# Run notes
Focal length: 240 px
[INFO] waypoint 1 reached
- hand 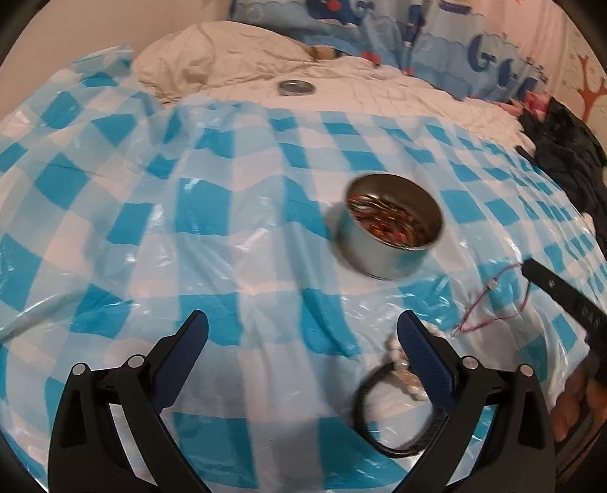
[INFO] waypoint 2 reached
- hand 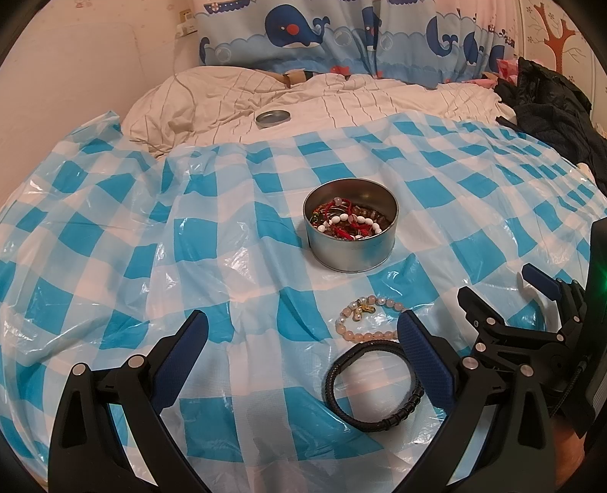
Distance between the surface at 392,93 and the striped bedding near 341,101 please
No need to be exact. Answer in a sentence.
Between the surface at 392,93 and the striped bedding near 341,101, the distance is 19 centimetres.
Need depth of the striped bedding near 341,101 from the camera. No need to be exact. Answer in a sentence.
The striped bedding near 341,101 has a depth from the camera of 64 centimetres.
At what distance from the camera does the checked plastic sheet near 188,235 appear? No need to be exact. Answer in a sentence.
Along the camera's viewing axis, the checked plastic sheet near 188,235 is 25 centimetres out.
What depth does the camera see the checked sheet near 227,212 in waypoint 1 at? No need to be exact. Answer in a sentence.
The checked sheet near 227,212 in waypoint 1 is at a depth of 21 centimetres.
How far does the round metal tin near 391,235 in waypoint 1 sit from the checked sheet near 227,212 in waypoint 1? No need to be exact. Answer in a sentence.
The 3D distance between the checked sheet near 227,212 in waypoint 1 and the round metal tin near 391,235 in waypoint 1 comes to 16 centimetres.
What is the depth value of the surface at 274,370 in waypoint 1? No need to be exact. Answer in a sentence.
The camera sees the surface at 274,370 in waypoint 1 at a depth of 13 centimetres.
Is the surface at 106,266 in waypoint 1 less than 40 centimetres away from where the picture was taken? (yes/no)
Yes
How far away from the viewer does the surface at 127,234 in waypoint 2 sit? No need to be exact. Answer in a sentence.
From where the picture was taken, the surface at 127,234 in waypoint 2 is about 27 centimetres away.
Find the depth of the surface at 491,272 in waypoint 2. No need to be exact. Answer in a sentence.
Relative to the camera, the surface at 491,272 in waypoint 2 sits at a depth of 19 centimetres.
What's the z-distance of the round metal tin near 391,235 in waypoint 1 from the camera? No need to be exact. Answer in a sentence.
Seen from the camera, the round metal tin near 391,235 in waypoint 1 lies at a depth of 22 centimetres.
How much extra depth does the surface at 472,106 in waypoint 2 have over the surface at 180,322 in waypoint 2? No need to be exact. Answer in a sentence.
The surface at 472,106 in waypoint 2 is more remote from the camera than the surface at 180,322 in waypoint 2 by 38 centimetres.
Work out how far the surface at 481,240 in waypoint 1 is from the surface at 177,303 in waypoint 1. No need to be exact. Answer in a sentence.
A string stretched from the surface at 481,240 in waypoint 1 to the surface at 177,303 in waypoint 1 would measure 33 centimetres.
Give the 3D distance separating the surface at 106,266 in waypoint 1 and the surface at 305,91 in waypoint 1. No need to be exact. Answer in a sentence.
Taking depth into account, the surface at 106,266 in waypoint 1 and the surface at 305,91 in waypoint 1 are 58 centimetres apart.
